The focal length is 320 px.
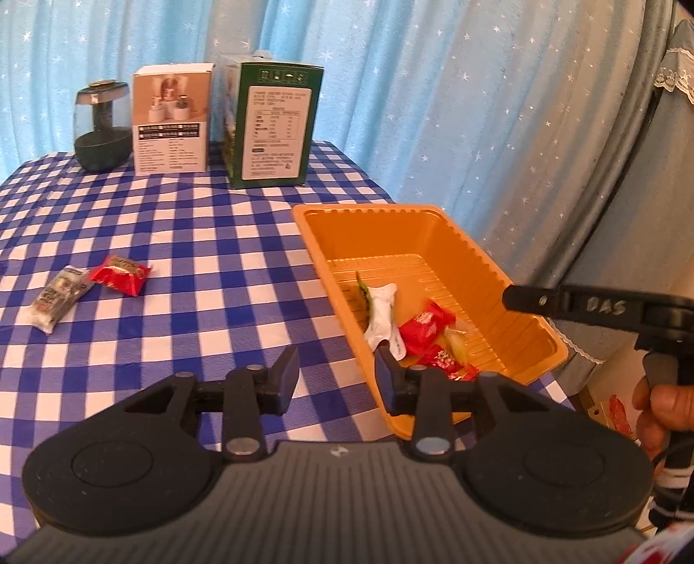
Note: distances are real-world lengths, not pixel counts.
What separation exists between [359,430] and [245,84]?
0.436 meters

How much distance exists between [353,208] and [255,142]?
19.6cm

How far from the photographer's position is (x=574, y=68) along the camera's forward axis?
2.206ft

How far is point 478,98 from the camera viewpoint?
28.24 inches

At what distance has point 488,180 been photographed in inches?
36.90

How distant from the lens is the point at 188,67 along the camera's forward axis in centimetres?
41.4

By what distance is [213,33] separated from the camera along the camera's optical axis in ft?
1.665

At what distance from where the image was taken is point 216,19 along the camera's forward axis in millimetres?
487

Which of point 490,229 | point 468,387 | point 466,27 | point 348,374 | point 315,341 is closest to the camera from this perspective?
point 468,387

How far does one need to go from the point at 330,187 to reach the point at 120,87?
43.7 cm

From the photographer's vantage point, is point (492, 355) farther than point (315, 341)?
Yes

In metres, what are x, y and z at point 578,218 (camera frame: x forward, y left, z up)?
(0.933, -0.876, 0.208)

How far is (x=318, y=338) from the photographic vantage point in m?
0.306

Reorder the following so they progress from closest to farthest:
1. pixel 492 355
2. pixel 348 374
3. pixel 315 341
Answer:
pixel 348 374, pixel 315 341, pixel 492 355

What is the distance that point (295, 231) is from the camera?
1.390 ft

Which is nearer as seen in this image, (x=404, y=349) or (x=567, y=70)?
(x=404, y=349)

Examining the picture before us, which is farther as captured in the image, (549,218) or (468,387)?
(549,218)

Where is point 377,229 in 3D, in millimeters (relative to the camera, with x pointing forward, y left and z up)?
(402, -49, 57)

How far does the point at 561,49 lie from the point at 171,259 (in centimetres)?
112.4

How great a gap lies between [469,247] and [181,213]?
38.3 cm

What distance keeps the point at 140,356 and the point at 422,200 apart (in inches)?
33.78

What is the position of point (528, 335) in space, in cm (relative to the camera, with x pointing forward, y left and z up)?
(29.6, -20.1, -6.3)

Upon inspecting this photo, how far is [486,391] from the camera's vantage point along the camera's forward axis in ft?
0.266
